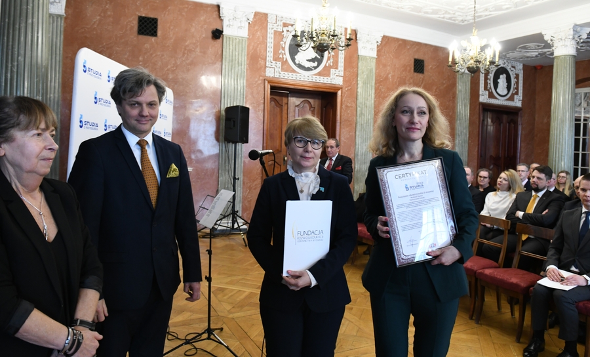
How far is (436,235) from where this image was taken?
1609 mm

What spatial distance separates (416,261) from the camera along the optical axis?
1.56 metres

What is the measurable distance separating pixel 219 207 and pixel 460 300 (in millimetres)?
2789

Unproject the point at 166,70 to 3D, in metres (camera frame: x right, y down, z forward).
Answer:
(-2.10, -1.77, 6.61)

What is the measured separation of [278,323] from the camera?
5.30ft

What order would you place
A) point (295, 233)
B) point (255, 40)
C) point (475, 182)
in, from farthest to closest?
point (475, 182), point (255, 40), point (295, 233)

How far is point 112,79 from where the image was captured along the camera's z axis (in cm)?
332

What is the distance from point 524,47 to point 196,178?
298 inches

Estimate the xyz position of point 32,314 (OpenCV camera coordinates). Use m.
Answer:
(-0.74, 0.38, 1.14)

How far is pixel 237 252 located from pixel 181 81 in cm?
306

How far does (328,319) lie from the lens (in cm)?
163

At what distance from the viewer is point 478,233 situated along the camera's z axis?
4094 mm

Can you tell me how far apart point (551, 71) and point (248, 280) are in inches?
380

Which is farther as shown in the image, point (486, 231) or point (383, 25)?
point (383, 25)

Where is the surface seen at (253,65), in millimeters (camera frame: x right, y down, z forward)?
(-738, -2004, 7148)

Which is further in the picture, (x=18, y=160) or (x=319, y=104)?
(x=319, y=104)

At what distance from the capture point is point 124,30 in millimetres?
6367

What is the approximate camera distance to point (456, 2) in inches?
286

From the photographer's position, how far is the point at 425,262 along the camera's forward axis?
1.60m

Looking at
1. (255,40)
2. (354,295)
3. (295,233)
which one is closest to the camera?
(295,233)

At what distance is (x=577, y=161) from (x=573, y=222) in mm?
8428

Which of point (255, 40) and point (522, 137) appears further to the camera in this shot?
point (522, 137)

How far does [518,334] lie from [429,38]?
690 centimetres
